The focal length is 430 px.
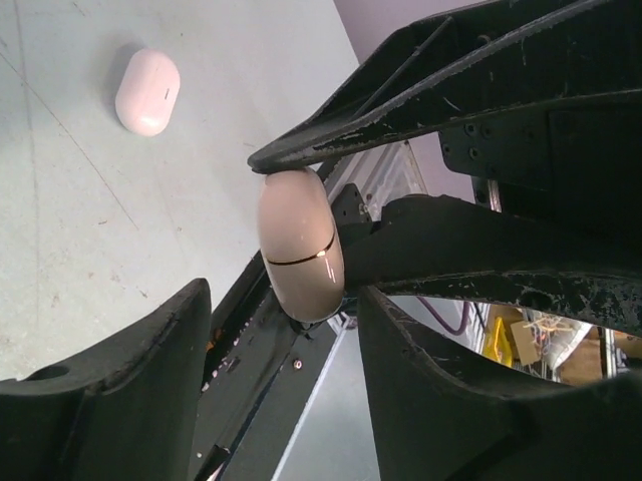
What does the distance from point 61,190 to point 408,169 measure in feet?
1.81

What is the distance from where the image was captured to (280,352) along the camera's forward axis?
0.41 m

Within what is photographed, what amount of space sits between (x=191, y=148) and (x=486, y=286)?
27.7 centimetres

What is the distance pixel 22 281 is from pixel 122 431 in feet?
0.70

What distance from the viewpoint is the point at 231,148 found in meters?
0.39

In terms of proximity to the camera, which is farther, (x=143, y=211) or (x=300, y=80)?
(x=300, y=80)

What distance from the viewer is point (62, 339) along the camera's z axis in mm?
251

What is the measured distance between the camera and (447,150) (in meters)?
0.18

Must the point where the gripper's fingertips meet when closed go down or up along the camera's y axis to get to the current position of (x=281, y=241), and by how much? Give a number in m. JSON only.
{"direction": "up", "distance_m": 0.018}

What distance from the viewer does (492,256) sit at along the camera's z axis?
0.14 metres

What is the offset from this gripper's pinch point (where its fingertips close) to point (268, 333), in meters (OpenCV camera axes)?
(-0.036, 0.068, 0.248)

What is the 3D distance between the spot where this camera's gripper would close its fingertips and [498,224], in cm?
7.9

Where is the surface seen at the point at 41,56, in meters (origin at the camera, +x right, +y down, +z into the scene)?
(-0.174, -0.115, 0.254)

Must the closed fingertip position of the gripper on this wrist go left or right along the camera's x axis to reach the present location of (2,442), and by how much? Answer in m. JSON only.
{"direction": "left", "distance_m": 0.022}

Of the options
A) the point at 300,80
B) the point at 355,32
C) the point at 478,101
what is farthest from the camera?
the point at 355,32

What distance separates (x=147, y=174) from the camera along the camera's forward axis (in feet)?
1.02

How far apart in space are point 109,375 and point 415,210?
137mm

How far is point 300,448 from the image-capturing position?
0.42m

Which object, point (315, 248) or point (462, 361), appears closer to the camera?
point (462, 361)

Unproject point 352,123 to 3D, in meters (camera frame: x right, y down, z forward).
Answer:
(0.009, -0.034, 0.125)

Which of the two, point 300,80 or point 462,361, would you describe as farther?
point 300,80

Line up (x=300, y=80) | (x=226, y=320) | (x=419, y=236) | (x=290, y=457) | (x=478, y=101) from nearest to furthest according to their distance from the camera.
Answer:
(x=478, y=101) < (x=419, y=236) < (x=226, y=320) < (x=290, y=457) < (x=300, y=80)

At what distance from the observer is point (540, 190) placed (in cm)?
15.2

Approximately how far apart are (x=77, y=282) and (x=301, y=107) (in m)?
0.32

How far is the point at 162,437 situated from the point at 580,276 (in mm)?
119

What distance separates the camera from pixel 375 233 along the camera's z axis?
17.4 centimetres

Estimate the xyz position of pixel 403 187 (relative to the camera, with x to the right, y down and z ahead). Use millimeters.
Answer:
(128, -82, 688)
